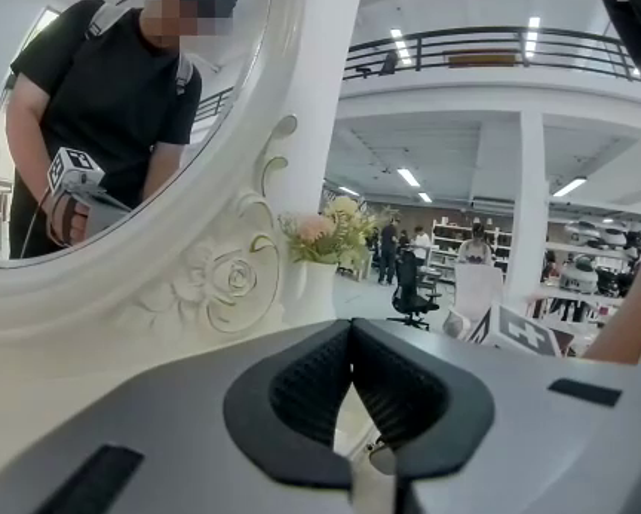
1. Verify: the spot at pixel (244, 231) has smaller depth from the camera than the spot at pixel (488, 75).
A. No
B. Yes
B. Yes
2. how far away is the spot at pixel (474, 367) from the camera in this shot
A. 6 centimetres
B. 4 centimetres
A. 6 centimetres
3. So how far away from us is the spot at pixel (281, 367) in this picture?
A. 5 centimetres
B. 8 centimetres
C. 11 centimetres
B. 8 centimetres
